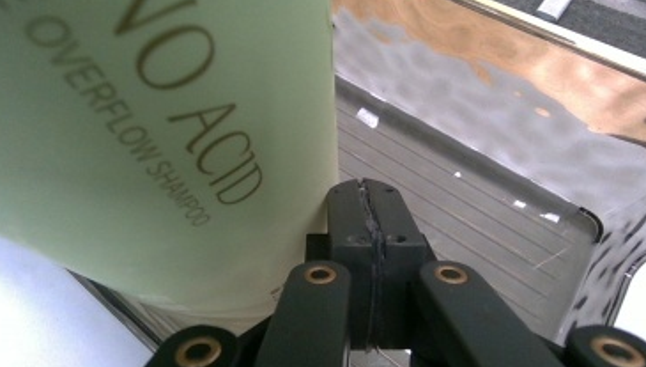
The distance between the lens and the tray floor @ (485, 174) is 19.2 centimeters.
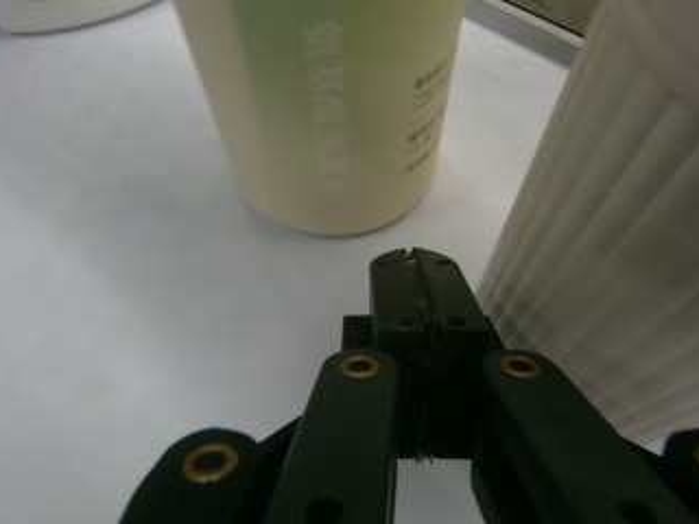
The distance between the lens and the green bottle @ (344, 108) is 11.8 centimeters.
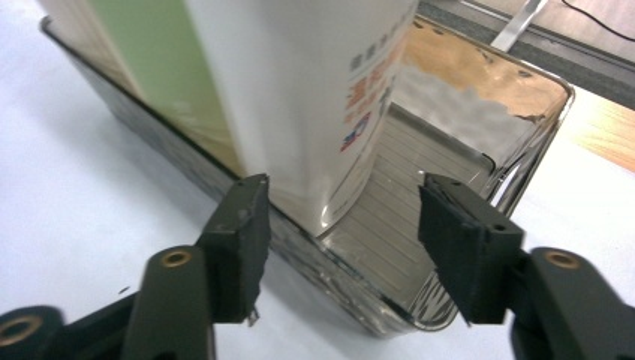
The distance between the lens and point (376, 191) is 22.0 centimeters.
